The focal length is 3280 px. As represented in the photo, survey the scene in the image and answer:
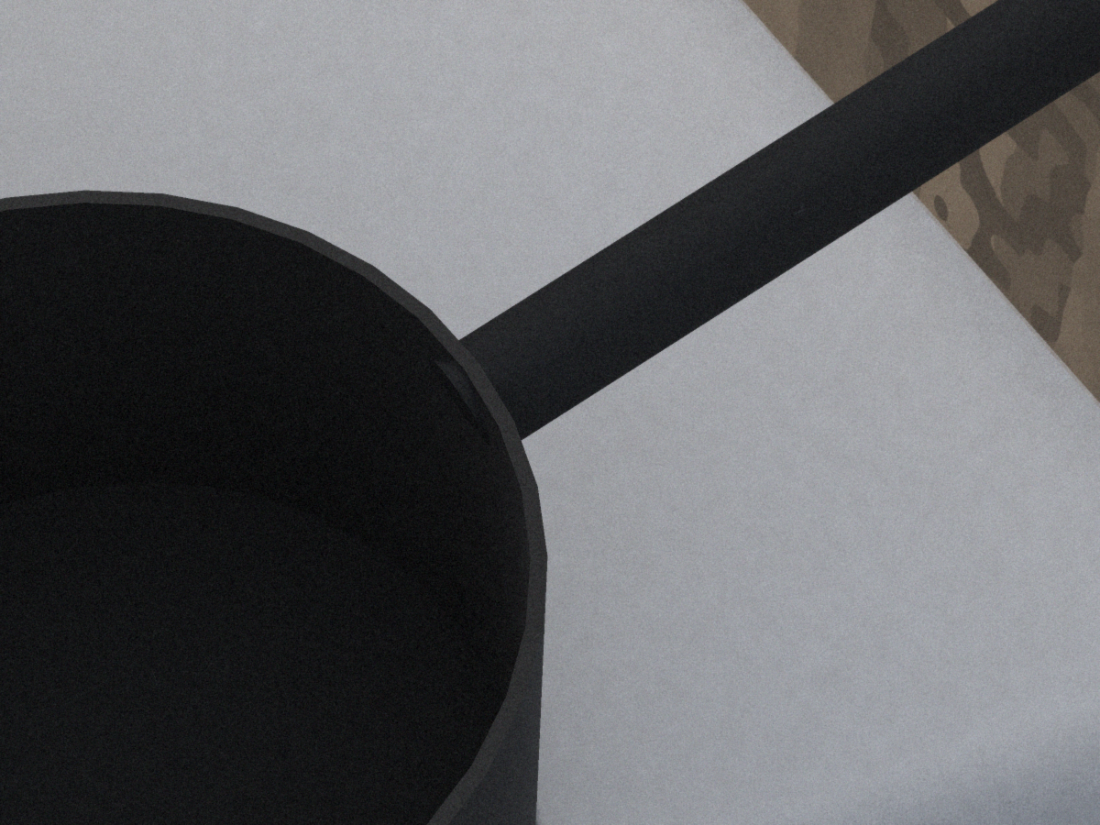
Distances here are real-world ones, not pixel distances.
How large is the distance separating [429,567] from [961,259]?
148 mm

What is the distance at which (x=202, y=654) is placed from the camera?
66.8 cm

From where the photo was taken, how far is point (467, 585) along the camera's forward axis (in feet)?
2.141

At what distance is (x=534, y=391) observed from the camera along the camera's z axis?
0.598m

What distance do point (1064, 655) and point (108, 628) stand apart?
19.6 cm

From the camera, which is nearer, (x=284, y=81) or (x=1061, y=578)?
(x=1061, y=578)

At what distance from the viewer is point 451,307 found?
2.375 feet

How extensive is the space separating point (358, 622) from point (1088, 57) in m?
0.187

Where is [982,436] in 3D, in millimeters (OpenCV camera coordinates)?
(93, 5, 704)

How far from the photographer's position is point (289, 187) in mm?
744

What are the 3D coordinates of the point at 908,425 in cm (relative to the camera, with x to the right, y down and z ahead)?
(7.7, 0.3, 70.5)

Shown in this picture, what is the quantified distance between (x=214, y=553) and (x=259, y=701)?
0.037 metres

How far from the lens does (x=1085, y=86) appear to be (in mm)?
842

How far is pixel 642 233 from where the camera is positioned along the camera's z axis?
1.993 feet

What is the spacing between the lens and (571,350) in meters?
0.599

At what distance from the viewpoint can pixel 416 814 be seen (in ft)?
2.122

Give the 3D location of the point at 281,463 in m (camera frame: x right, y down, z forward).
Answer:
(-0.055, 0.010, 0.676)

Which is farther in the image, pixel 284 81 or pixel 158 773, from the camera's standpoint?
pixel 284 81

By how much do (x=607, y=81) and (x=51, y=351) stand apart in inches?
6.65

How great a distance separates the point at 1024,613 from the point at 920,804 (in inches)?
1.99
